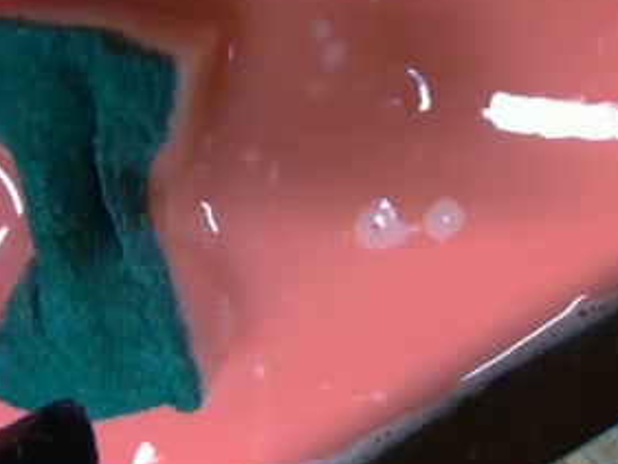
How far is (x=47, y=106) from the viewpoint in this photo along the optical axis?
149 millimetres

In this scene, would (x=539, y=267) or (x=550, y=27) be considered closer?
(x=550, y=27)

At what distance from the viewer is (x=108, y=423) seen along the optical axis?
0.208m

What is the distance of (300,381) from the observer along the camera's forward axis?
20.1 centimetres

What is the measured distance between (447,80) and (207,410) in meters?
0.110

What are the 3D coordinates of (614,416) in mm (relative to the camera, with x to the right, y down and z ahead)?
(74, 46, 167)

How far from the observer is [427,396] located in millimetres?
203

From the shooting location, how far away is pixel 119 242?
15.9cm

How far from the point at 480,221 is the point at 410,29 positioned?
0.172 feet

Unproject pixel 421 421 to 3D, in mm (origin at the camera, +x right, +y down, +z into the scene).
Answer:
(33, 54, 205)

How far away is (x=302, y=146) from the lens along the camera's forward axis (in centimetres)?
17.5

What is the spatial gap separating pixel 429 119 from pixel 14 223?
0.335 ft

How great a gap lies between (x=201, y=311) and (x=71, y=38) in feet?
0.258

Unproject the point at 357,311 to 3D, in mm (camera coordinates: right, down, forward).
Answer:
(13, 21, 193)

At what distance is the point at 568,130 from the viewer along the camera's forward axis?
0.172m

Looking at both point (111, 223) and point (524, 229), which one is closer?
point (111, 223)

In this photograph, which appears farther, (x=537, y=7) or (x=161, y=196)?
(x=161, y=196)

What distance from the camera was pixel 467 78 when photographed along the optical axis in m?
0.167

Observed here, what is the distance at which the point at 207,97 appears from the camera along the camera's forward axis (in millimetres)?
171

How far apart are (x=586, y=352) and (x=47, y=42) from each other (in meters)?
0.147
